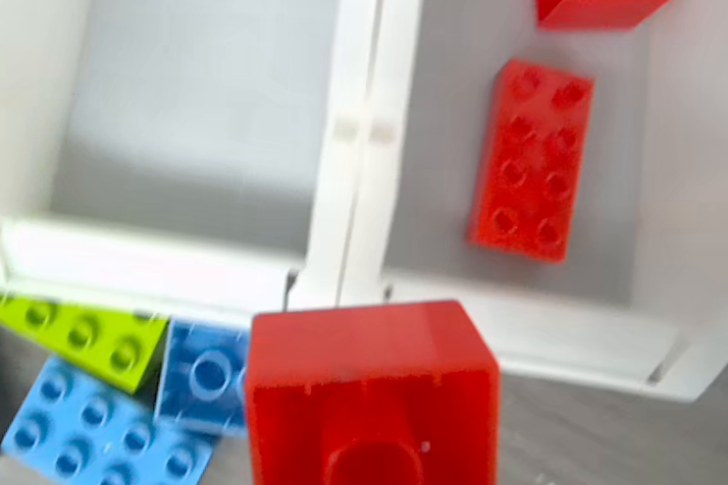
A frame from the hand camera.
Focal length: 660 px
If the blue brick near column 84, row 435 is going to bump into the red lego brick near column 523, row 189 by moving sideways, it has to move which way in the picture, right or left?
[A] left [B] right
[B] right
As a diptych made by cutting this image in two, which panel shows the blue brick near column 84, row 435, left or right?
[A] left [B] right
[A] left
Once the picture is rotated 180 degrees, which would have the larger top-origin y pixel value, the red lego brick near column 523, row 189 or the blue brick near column 84, row 435?
[A] the red lego brick [B] the blue brick
[A] the red lego brick
